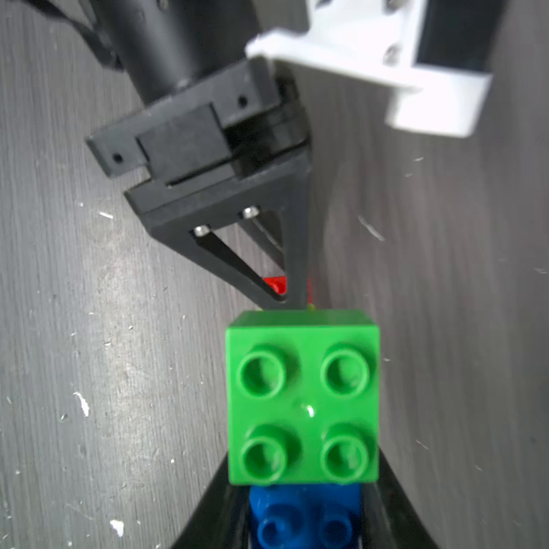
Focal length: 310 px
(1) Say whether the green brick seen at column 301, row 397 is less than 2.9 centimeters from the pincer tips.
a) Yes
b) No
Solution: b)
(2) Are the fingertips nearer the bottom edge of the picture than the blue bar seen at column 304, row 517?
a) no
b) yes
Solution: a)
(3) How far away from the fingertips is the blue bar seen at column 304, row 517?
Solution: 1.8 centimeters
